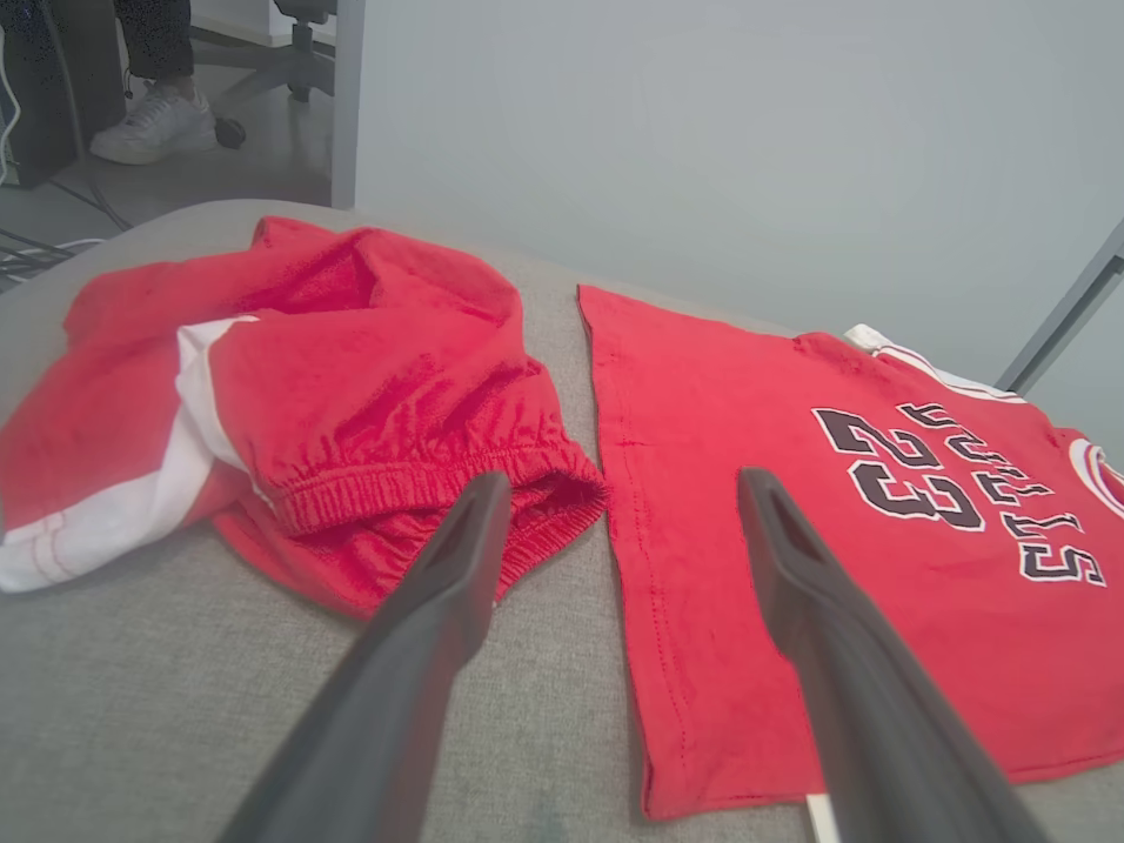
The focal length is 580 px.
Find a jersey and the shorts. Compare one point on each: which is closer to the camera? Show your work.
Jersey: pixel (892, 527), depth ≈ 28.6 cm
Shorts: pixel (352, 395), depth ≈ 19.3 cm
Comparison: 19.3 < 28.6
Answer: shorts
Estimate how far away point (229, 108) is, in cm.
155.2
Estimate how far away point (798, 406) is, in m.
0.357
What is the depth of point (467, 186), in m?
0.705
